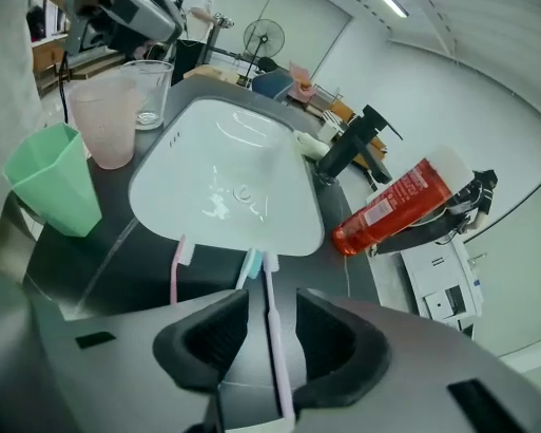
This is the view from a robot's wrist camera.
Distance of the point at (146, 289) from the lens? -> 0.117 m
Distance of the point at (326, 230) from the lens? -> 0.269 m
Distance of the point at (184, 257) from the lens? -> 0.143 m
